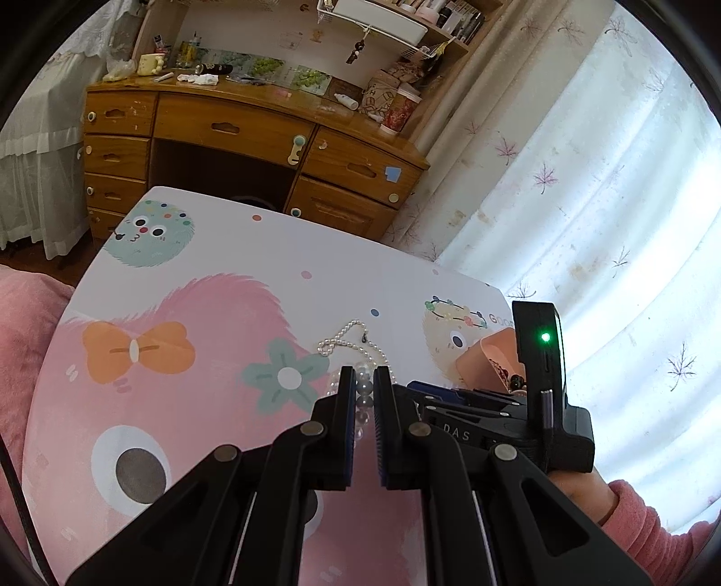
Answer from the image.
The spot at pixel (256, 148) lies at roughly 64.2cm from the camera.
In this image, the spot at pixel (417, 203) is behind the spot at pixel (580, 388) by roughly 45.8cm.
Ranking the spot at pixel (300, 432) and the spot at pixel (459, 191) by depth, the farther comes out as the spot at pixel (459, 191).
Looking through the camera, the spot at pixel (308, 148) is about 66.6cm away.
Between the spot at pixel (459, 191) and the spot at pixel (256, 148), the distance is 55.7cm.
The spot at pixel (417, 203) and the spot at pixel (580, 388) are 66.0cm apart.
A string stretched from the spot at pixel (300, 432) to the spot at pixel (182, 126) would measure 86.2cm.
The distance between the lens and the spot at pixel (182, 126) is 54.1cm.
